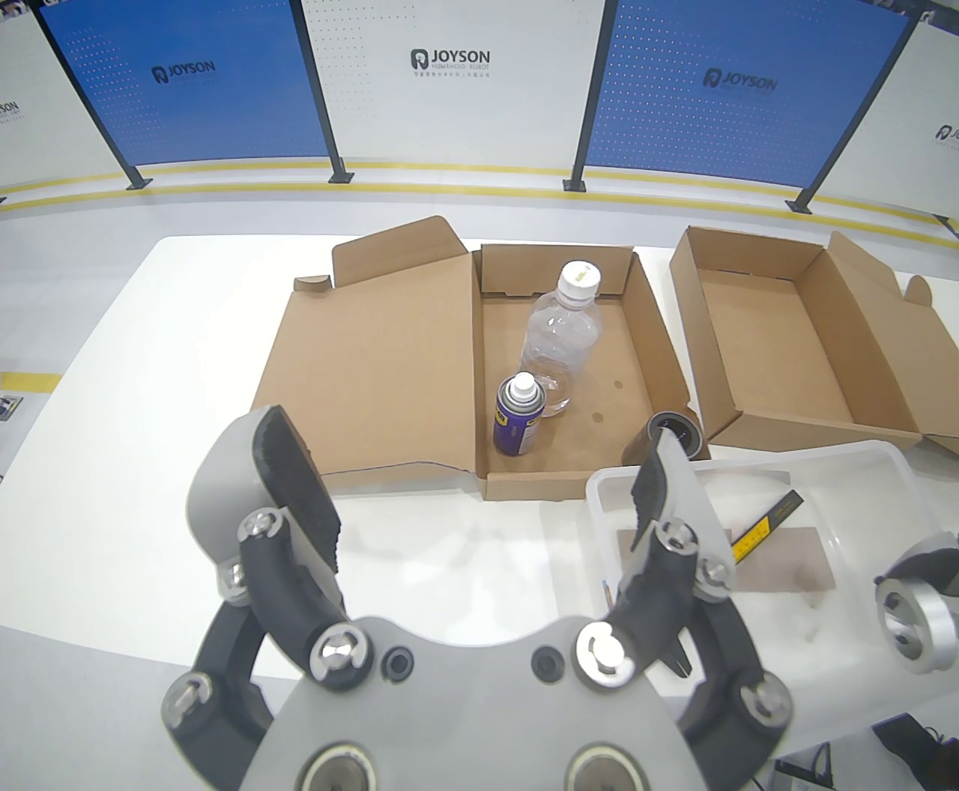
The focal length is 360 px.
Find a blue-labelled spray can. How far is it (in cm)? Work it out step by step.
Position in the image: (521, 399)
Opposite edges: (495, 410), (540, 416)
Apparent size = sqrt((540 - 495)^2 + (416 - 410)^2) = 45 px
True size ≈ 4.1 cm
Depth = focal length * true size / apparent size = 360 * 4.1 / 45 = 32.8 cm
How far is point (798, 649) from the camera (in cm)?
29.7
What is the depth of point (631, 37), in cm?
159.3
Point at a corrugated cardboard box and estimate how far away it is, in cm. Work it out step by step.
Position in the image: (387, 369)
Opposite edges: (274, 344), (681, 373)
Apparent size = sqrt((681 - 274)^2 + (373 - 344)^2) = 408 px
True size ≈ 49.8 cm
Depth = focal length * true size / apparent size = 360 * 49.8 / 408 = 43.9 cm
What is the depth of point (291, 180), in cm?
222.8
